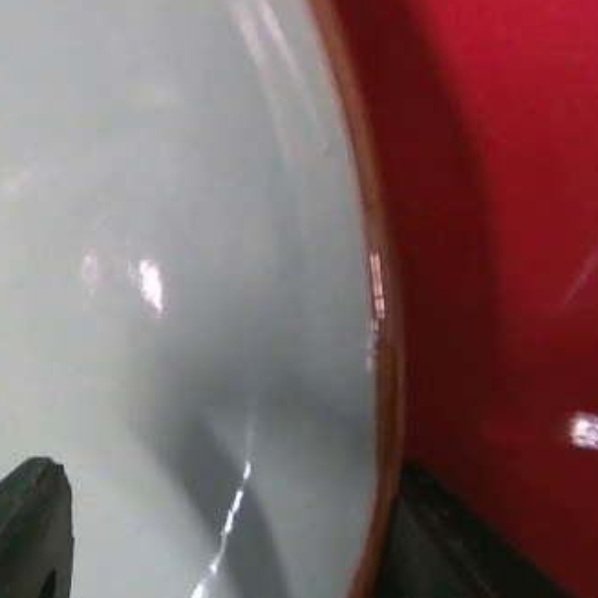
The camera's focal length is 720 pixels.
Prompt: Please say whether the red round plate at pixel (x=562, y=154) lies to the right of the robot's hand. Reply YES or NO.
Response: YES

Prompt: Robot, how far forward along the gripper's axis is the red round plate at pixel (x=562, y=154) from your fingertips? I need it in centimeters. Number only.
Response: 1.9

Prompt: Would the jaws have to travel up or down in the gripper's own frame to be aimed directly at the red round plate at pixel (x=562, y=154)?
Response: up

